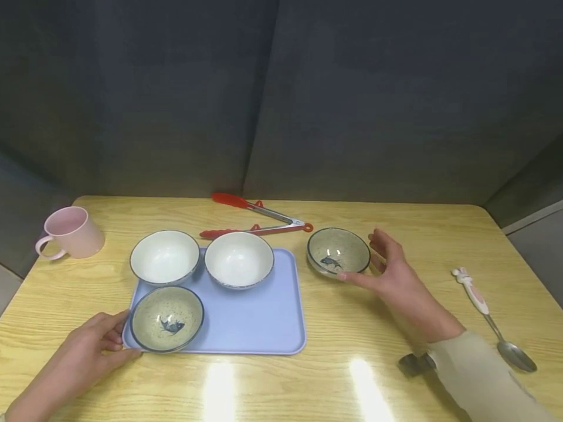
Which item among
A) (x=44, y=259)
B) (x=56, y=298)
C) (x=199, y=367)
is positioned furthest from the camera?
(x=44, y=259)

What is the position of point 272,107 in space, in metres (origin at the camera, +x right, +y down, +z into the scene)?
(-0.014, -0.177, 0.446)

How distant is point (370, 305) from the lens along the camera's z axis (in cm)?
54.8

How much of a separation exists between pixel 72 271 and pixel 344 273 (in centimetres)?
52.1

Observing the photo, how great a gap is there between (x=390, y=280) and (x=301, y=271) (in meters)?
0.168

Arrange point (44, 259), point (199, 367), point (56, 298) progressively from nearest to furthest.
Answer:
1. point (199, 367)
2. point (56, 298)
3. point (44, 259)

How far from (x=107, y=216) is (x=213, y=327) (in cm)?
39.3

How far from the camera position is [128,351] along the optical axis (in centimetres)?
40.9

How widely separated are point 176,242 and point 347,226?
1.201 ft

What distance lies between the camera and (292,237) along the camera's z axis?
62.3cm

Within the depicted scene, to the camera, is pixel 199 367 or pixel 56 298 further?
pixel 56 298

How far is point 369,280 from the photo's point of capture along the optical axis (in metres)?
0.455

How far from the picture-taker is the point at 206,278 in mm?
540

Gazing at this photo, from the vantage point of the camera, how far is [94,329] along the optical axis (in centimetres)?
37.7

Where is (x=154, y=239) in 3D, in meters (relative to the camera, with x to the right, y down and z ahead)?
(-0.243, 0.062, 0.522)

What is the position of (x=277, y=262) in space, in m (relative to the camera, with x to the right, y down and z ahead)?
(-0.008, 0.112, 0.572)

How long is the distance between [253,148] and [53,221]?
1.345 ft

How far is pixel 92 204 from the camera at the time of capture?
661 mm

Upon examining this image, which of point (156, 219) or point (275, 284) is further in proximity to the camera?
point (156, 219)

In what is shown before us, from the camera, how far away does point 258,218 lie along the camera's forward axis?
0.671m

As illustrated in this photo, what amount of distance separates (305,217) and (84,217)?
1.536ft

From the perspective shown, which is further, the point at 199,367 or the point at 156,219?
the point at 156,219

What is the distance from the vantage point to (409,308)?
17.07 inches
